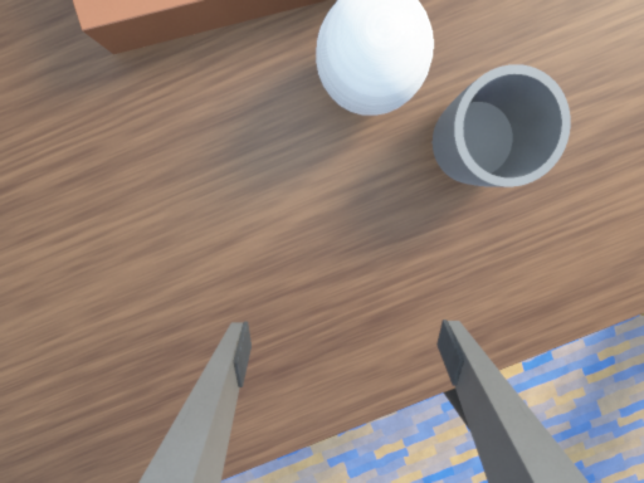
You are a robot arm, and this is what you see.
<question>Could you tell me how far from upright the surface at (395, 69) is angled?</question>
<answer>54 deg</answer>
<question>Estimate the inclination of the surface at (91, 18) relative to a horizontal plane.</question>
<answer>0 deg</answer>
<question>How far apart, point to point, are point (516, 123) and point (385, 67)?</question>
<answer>0.110 metres</answer>
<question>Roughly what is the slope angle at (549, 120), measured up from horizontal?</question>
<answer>88 deg</answer>
